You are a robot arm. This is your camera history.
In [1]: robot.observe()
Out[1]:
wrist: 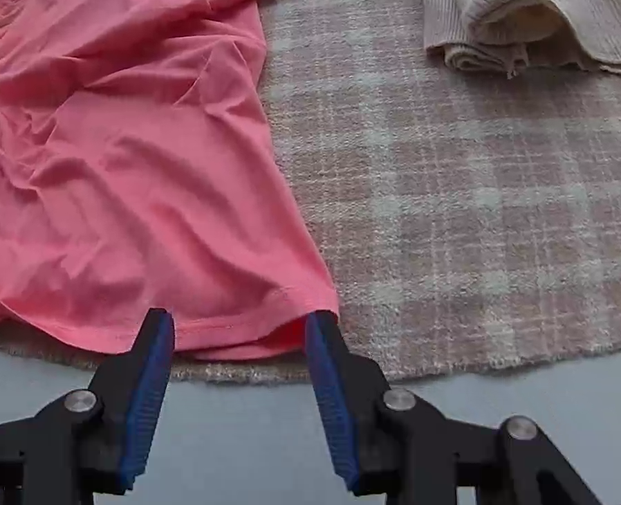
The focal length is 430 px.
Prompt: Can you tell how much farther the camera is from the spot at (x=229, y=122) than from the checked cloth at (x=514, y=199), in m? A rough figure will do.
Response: 0.03 meters

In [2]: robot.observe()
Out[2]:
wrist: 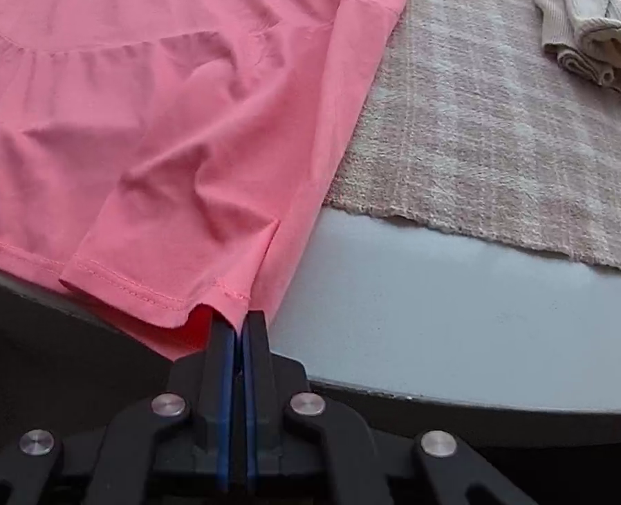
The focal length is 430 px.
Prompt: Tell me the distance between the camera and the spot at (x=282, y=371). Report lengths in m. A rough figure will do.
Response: 0.10 meters

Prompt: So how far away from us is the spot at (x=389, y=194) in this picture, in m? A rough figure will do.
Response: 0.18 meters

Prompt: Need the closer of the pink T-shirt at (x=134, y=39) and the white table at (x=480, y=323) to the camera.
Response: the white table

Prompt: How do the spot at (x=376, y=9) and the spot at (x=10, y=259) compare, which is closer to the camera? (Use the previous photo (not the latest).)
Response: the spot at (x=10, y=259)

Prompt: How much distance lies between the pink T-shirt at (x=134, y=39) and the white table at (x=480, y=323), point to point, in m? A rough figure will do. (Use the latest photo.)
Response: 0.23 meters

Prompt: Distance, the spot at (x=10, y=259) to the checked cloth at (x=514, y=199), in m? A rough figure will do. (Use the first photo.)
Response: 0.26 meters

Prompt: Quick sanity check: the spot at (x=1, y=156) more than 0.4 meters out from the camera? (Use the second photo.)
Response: no

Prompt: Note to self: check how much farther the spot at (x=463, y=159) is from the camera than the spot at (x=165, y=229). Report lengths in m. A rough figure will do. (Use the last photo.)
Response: 0.04 meters

